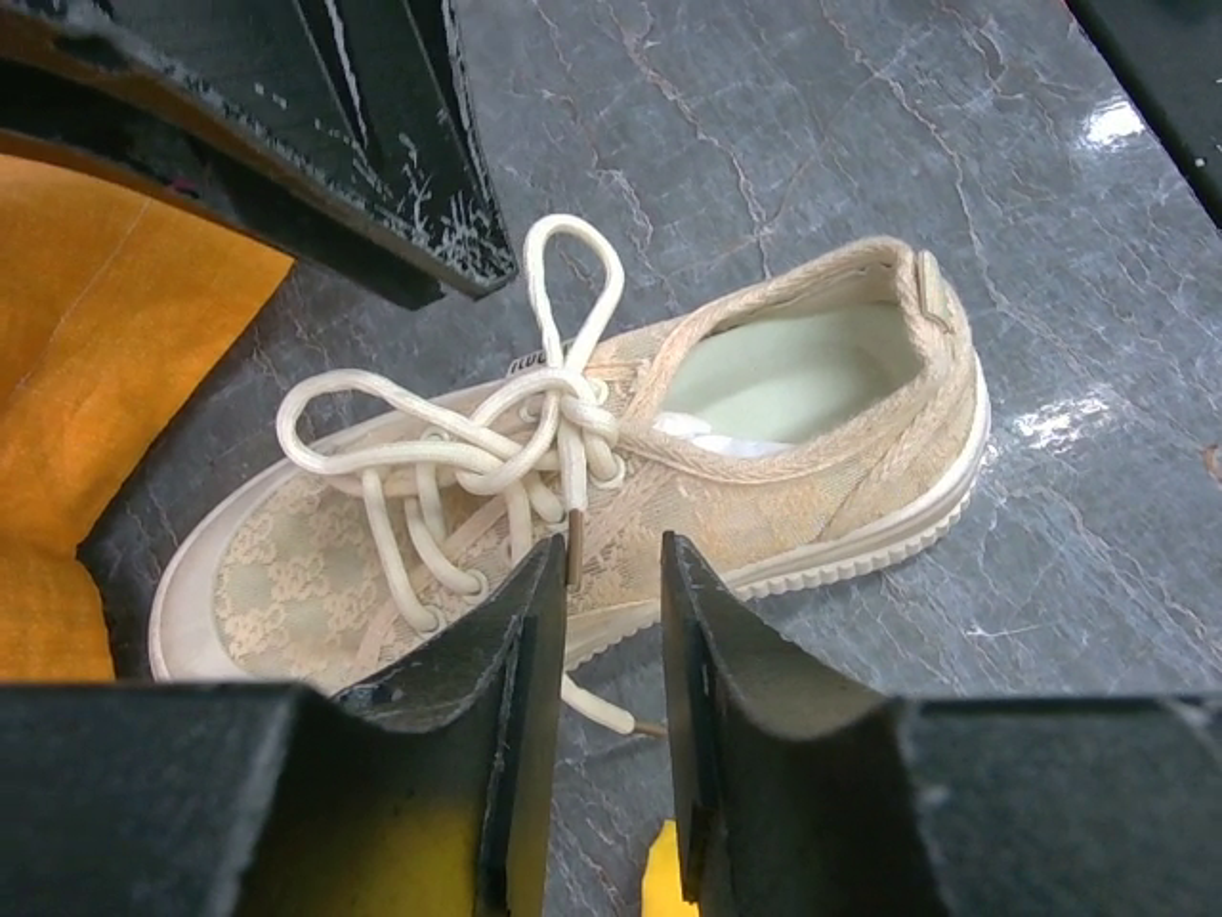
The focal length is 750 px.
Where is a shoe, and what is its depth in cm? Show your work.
Position in the image: (795, 425)
Endpoints: (167, 571), (963, 310)
Span in pixels = sqrt((963 - 167)^2 + (571 - 310)^2) = 838 px
True span: about 22.1 cm
Distance from the camera = focal length * true span / span in pixels = 750 * 22.1 / 838 = 19.8 cm
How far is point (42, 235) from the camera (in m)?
0.218
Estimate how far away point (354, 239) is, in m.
0.173
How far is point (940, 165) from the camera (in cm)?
26.7
